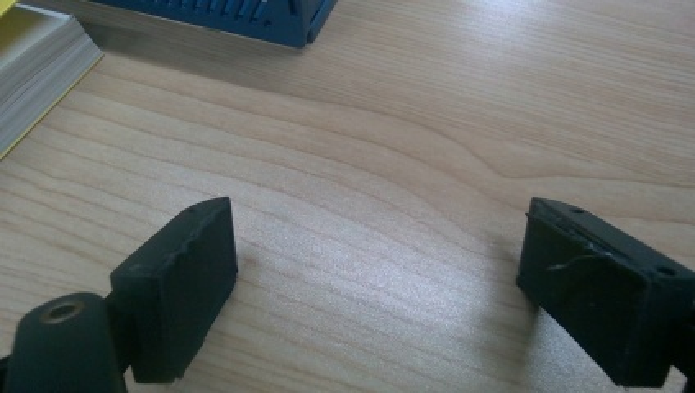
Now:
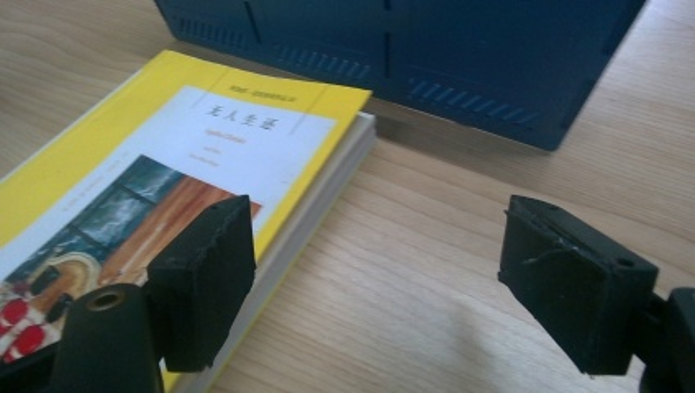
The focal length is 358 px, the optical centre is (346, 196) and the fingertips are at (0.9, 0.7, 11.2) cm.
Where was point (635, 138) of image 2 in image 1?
[393, 30]
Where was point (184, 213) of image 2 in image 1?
out of view
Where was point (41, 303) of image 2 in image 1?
out of view
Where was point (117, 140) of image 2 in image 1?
out of view
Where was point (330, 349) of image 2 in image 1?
out of view
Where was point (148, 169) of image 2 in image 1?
out of view
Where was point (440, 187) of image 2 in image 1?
[168, 99]
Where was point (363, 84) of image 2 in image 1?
out of view
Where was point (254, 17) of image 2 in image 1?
out of view
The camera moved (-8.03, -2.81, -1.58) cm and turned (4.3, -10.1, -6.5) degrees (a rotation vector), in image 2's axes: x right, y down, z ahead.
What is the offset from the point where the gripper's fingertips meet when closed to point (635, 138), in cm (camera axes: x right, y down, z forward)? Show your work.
Same point in image 1: (393, 30)
Lens distortion: small
Without the rotation = (393, 30) rotated by (-4.3, 10.1, 6.5) degrees = (474, 65)
Parallax in x = 474 − 635 = -161 px
Pixels from centre = 474 − 346 = 128 px
Depth = (focal length × move right − pixels from centre × move ahead) / parallax = (358 × (-8.03) − 128 × (-1.58)) / (-161) = (-2874.74 − (-202.24)) / (-161) = -2672.5 / (-161) = 16.6 cm
Right of the camera = (x − centre x) × depth / focal length = (635 − 346) × 16.6 / 358 = 13.4 cm
Down from the camera = (y − centre y) × depth / focal length = (138 − 196) × 16.6 / 358 = -2.7 cm
From the fingertips = (right, down, depth) − fingertips = (13.4, -2.7, 16.6) − (0.9, 0.7, 11.2) = (12.5, -3.4, 5.4) cm
Is that point where the fingertips would close? no
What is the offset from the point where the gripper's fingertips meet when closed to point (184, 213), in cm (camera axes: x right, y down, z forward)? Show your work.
Same point in image 1: out of view, so can't triangulate
Estimated depth ≈ 14.0 cm
Right of the camera = (x − centre x) × depth / focal length = (184 − 346) × 14.0 / 358 = -6.3 cm
Down from the camera = (y − centre y) × depth / focal length = (213 − 196) × 14.0 / 358 = 0.7 cm
From the fingertips = (right, down, depth) − fingertips = (-6.3, 0.7, 14.0) − (0.9, 0.7, 11.2) = (-7.2, 0.0, 2.8) cm
Is that point where the fingertips would close? no
